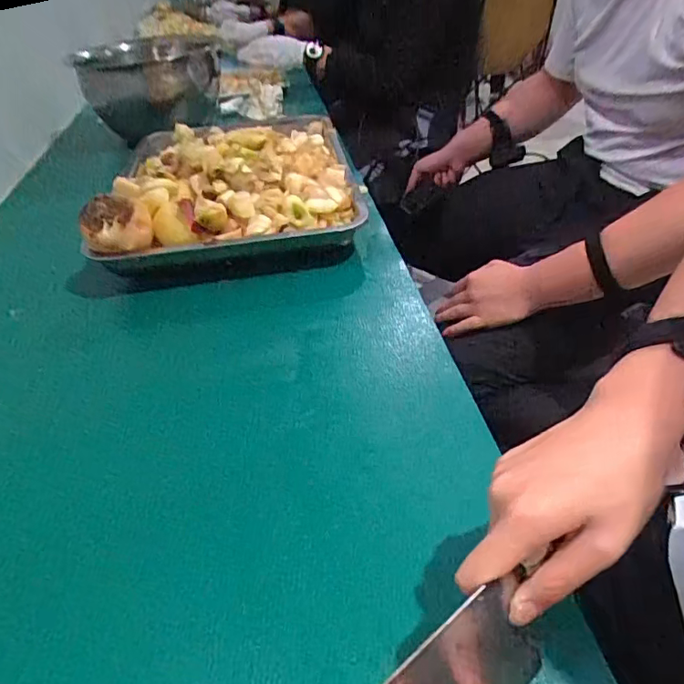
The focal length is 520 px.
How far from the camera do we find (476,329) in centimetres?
75.3

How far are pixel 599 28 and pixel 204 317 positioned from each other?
71.4cm

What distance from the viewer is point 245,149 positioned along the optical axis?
0.671 m

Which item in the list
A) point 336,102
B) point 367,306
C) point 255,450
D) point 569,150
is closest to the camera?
point 255,450

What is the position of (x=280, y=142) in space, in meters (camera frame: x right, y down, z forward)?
(-0.084, -0.272, 0.715)

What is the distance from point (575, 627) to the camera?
29.6cm

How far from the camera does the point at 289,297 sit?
0.583 meters

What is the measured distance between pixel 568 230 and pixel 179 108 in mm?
758

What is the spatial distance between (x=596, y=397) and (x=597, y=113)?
0.657 meters

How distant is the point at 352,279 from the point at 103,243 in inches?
11.09

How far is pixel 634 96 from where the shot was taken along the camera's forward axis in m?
0.708

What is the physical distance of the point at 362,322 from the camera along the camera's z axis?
552 mm

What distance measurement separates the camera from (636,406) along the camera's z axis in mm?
279

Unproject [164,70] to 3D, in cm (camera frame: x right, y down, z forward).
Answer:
(-32.2, -49.3, 95.0)

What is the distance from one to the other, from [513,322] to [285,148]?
39.9 centimetres

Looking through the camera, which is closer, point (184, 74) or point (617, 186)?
point (617, 186)

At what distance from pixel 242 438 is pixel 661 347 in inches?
14.61

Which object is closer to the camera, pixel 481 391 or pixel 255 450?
pixel 255 450

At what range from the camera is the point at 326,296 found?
58.2 centimetres

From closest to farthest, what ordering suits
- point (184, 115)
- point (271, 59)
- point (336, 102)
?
point (184, 115) → point (271, 59) → point (336, 102)

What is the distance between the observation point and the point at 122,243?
585mm

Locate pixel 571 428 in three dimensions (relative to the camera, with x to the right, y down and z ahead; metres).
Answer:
(0.126, 0.047, 0.288)

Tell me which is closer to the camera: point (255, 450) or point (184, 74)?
point (255, 450)
